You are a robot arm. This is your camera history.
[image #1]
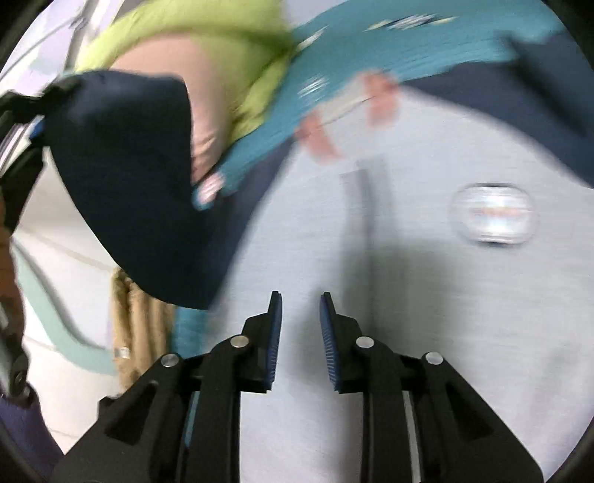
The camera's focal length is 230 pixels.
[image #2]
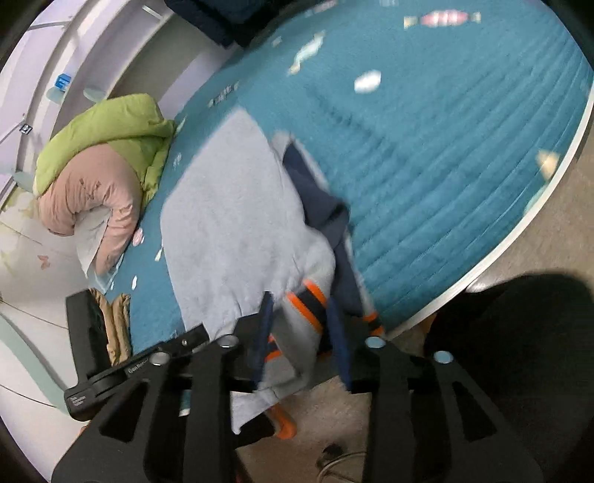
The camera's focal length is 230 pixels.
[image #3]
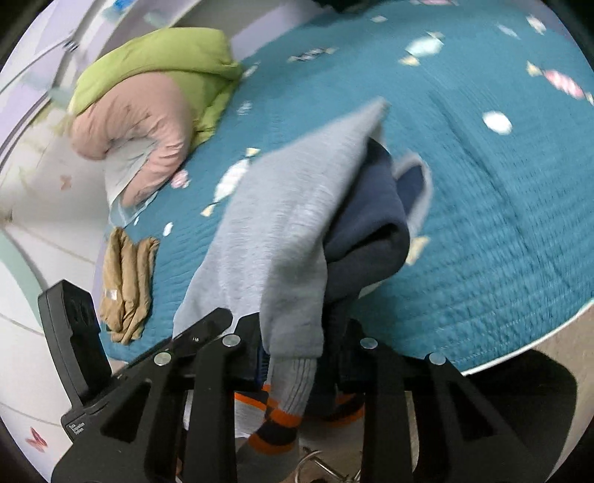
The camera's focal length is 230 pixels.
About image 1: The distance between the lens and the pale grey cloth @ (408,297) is 121 mm.
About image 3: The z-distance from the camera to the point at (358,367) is 65 mm.
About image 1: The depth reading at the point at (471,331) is 87 mm.
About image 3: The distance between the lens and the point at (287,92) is 437 mm.
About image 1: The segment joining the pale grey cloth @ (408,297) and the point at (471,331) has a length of 45 mm.
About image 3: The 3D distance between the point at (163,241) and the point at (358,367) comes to 554 mm.
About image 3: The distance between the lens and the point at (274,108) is 435 mm.
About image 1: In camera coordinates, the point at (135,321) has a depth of 280 mm.
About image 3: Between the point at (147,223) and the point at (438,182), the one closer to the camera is the point at (438,182).
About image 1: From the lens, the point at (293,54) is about 413 mm away.
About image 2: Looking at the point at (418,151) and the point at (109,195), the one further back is the point at (109,195).
